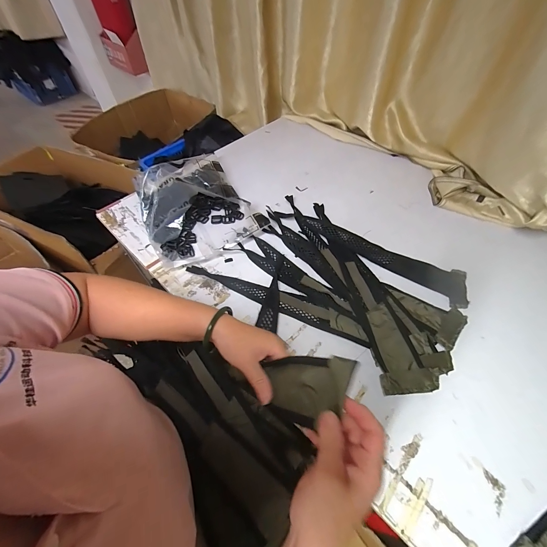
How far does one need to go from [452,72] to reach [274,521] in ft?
3.374

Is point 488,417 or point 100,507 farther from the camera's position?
point 488,417

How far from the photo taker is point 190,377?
0.455m

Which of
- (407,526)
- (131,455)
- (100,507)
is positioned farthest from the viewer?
(407,526)

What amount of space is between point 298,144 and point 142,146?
102.4cm

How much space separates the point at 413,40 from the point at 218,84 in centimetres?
86.0

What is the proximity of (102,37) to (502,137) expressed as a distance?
191.0 cm

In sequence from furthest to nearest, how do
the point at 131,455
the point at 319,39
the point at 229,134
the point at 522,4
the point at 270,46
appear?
the point at 229,134
the point at 270,46
the point at 319,39
the point at 522,4
the point at 131,455

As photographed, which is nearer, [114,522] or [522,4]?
[114,522]

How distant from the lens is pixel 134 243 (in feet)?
2.115

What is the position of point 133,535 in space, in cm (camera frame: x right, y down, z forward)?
(-10.9, 20.4, 20.6)

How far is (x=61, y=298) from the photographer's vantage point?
301 millimetres

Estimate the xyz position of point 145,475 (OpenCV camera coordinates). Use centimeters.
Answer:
(-12.7, 20.0, 26.1)

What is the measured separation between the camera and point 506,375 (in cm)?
46.6

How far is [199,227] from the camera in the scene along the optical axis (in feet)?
2.212

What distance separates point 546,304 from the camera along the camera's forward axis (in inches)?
21.75

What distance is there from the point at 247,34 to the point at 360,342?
1079mm

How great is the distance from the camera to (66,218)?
1116 millimetres

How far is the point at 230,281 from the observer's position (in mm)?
575

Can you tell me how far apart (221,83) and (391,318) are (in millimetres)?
1275

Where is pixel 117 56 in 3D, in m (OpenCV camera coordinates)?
(-0.872, -1.217, 1.478)

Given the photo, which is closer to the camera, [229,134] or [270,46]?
[270,46]

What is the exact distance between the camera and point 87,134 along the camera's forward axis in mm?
1346
